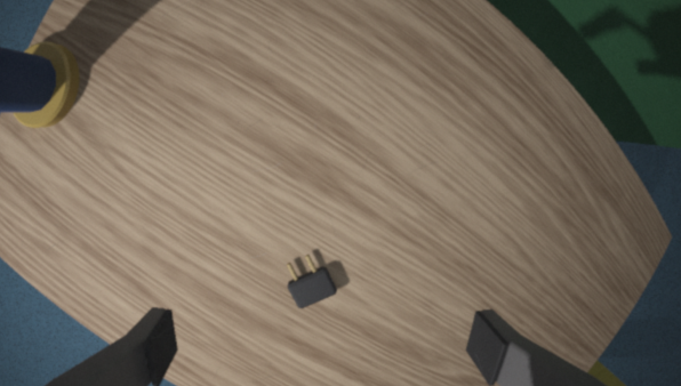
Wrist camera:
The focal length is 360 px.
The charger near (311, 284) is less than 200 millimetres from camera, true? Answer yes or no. no
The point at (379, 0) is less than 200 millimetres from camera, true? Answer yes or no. no
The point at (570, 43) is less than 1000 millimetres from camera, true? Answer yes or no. yes
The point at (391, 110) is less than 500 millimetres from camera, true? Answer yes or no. yes
